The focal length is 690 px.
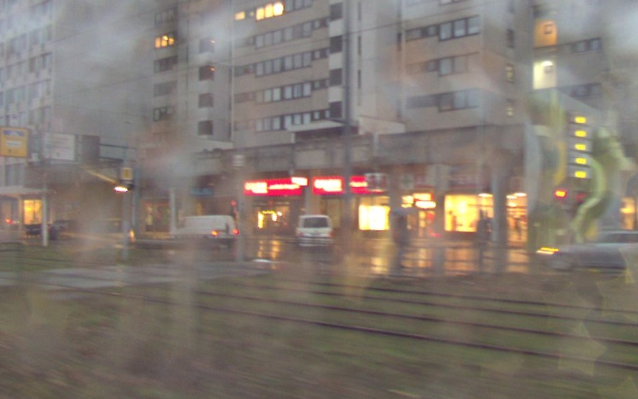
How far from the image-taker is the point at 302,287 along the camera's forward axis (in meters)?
16.3

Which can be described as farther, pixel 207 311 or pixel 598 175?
pixel 598 175

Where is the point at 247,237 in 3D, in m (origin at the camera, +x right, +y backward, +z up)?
(-5.51, -53.01, -2.82)

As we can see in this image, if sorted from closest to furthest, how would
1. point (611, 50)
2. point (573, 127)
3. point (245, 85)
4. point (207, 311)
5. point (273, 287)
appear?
point (207, 311) → point (273, 287) → point (573, 127) → point (611, 50) → point (245, 85)

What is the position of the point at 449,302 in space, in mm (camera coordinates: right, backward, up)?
(2583, -13494, -1972)

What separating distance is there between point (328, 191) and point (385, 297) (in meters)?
32.3

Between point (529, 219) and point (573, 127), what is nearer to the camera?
point (573, 127)

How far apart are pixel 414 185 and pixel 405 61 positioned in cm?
1793

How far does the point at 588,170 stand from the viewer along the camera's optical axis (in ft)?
95.3

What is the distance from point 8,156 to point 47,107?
157 inches

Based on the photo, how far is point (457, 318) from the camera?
36.5 feet

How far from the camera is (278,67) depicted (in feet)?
227

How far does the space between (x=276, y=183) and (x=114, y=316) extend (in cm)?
4433

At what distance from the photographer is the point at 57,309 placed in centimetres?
1213

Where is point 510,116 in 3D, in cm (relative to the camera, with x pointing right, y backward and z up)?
(1563, -5545, 655)

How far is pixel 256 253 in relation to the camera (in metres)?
25.4

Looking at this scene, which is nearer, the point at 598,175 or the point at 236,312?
the point at 236,312

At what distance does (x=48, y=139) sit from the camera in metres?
46.8

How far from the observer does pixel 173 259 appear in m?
26.3

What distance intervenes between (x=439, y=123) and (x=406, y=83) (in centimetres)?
482

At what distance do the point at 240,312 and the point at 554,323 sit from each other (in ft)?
17.0

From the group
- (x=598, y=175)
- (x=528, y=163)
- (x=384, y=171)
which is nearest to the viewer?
(x=598, y=175)

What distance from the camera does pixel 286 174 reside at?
47.3 m
